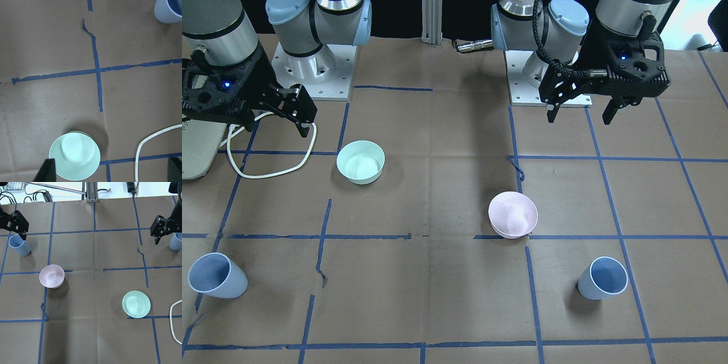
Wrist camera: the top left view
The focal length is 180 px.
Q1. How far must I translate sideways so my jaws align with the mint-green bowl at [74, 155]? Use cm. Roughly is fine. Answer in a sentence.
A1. The lateral move that lines the hand up with the mint-green bowl at [74, 155] is 7 centimeters to the left.

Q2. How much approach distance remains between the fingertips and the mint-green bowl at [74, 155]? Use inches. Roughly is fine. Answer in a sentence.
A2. Projected onto the approach axis, the distance from the fingertips to the mint-green bowl at [74, 155] comes to 12 inches.

